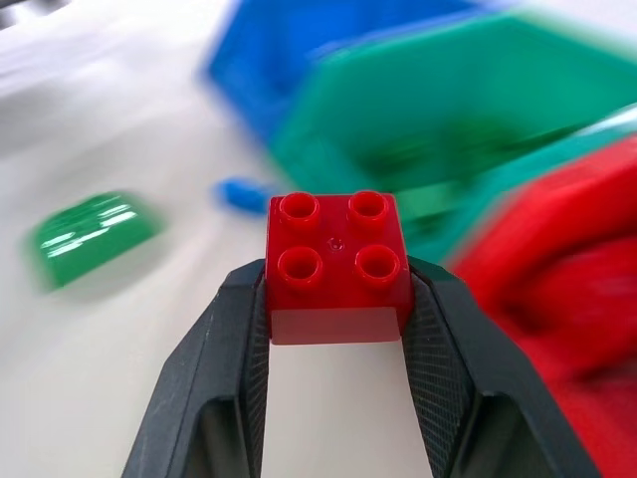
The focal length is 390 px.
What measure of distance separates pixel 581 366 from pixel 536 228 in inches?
2.05

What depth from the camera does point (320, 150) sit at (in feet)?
0.709

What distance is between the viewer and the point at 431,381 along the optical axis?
0.231 feet

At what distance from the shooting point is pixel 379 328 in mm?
86

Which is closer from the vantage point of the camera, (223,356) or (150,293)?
(223,356)

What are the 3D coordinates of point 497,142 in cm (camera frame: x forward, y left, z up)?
(23.4, -11.0, 5.6)

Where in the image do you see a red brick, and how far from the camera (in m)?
(336, 265), 0.086 m

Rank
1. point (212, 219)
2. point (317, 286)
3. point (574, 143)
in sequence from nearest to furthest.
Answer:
point (317, 286) < point (574, 143) < point (212, 219)

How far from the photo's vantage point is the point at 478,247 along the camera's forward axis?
0.130m

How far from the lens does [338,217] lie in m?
0.093

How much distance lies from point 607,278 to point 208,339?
0.485ft

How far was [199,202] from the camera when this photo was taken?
246 mm

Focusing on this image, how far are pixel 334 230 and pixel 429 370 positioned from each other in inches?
1.43

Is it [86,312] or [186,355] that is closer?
[186,355]

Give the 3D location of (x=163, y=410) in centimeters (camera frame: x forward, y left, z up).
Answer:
(5.7, 2.2, -2.6)

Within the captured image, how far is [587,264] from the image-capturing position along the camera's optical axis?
146 millimetres

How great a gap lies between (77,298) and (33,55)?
14.30 inches

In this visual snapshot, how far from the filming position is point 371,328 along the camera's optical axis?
0.086m
